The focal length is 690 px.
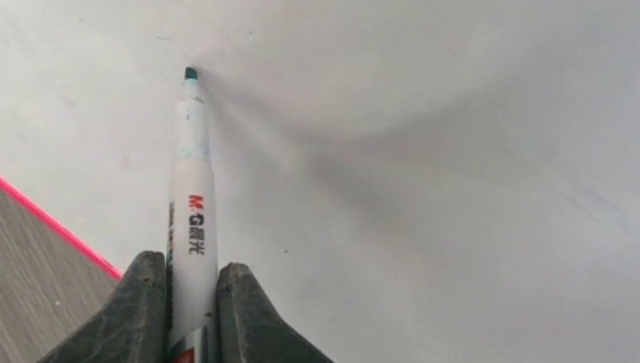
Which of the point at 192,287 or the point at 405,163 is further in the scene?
the point at 405,163

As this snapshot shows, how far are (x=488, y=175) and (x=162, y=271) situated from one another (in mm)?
75

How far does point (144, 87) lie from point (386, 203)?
73mm

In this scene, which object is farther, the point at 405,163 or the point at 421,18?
the point at 405,163

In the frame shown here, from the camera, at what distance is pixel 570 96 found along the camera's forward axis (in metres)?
0.140

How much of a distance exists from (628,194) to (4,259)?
0.242 m

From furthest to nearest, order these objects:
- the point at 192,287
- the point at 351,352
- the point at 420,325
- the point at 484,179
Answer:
the point at 351,352 → the point at 420,325 → the point at 484,179 → the point at 192,287

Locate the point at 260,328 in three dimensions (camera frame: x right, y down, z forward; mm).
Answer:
(-9, 22, 102)

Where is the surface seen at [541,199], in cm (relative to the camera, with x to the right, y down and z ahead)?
(4.7, 0.4, 15.7)

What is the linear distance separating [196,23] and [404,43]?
5.2cm

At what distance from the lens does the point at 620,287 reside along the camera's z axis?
16.4 centimetres

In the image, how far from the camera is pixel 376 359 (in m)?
0.225

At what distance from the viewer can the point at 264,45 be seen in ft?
0.531

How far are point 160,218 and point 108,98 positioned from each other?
0.049 meters

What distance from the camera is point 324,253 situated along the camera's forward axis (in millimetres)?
202

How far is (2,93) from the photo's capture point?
22.4 centimetres

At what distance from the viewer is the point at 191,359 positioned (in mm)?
113

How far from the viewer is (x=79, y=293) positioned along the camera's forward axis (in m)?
0.288

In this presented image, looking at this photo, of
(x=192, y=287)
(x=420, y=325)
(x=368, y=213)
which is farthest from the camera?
(x=420, y=325)

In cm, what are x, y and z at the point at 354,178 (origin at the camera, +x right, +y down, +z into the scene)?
(0.8, -0.1, 17.8)

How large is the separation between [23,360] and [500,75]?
24.1cm

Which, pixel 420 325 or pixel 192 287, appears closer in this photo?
pixel 192 287

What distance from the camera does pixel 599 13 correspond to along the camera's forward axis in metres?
0.128
